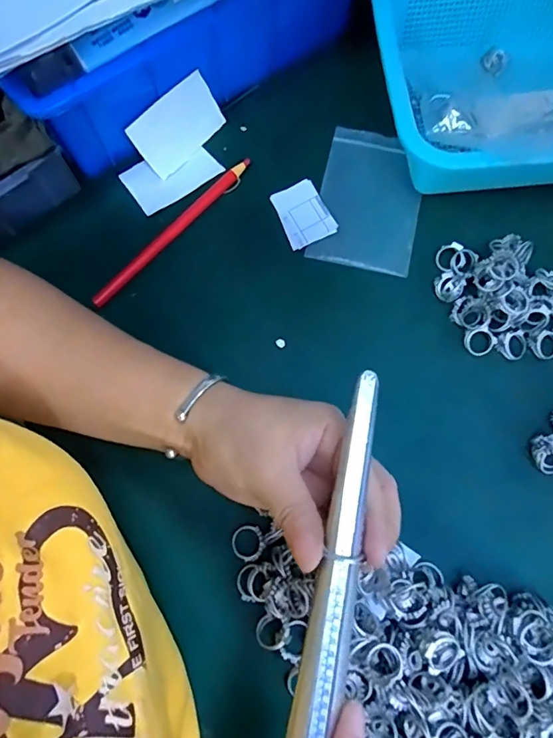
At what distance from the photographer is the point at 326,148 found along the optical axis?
0.39 m

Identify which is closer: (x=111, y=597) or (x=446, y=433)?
(x=111, y=597)

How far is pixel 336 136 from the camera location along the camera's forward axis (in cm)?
39.3

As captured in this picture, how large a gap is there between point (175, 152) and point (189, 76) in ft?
0.18

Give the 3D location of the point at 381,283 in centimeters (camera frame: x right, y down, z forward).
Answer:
(8.0, -6.5, 35.9)

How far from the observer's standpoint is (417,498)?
1.040 ft

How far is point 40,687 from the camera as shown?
17.0 cm

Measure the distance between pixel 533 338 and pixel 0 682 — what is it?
357 mm

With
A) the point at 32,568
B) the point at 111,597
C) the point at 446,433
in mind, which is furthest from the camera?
the point at 446,433

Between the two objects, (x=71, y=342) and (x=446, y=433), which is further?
(x=446, y=433)

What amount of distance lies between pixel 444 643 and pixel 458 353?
7.40 inches

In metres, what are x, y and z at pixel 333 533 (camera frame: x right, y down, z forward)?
(0.026, 0.075, 0.215)

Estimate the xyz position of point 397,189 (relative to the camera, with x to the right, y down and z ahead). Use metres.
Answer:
(0.097, -0.145, 0.381)

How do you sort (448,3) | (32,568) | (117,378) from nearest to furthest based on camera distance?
(32,568)
(117,378)
(448,3)

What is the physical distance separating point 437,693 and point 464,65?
45.8 cm

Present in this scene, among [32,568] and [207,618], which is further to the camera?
[207,618]

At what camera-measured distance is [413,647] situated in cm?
26.7

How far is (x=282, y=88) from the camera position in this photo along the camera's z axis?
0.41m

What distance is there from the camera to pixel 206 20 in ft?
1.09

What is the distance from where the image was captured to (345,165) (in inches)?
15.24

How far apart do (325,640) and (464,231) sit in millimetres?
307

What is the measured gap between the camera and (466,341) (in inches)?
13.55

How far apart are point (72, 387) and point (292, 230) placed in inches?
8.04
